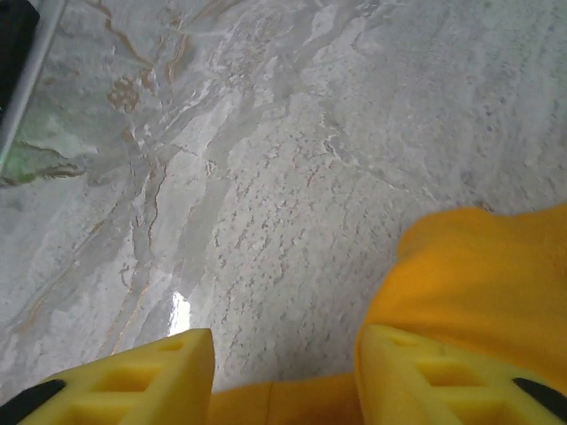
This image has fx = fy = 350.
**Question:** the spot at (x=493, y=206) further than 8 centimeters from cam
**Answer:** yes

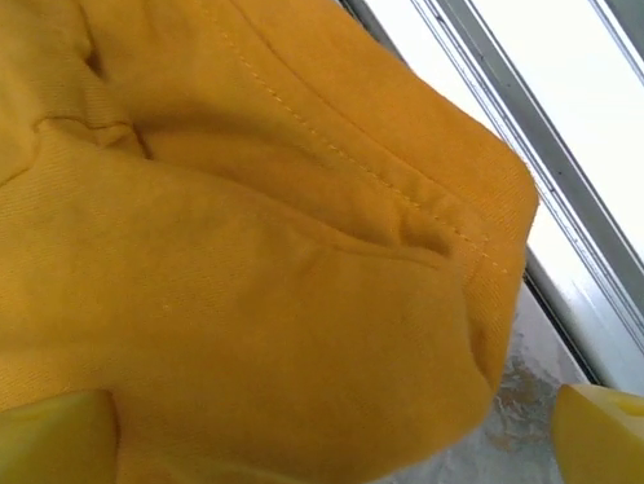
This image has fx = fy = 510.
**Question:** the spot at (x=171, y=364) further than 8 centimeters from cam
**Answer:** yes

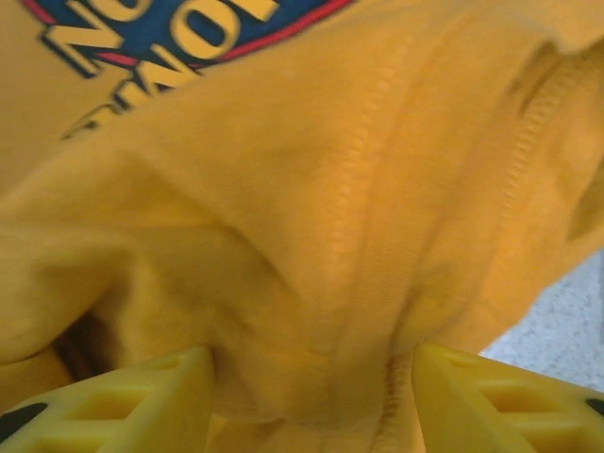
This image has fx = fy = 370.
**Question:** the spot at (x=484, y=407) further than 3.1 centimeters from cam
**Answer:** yes

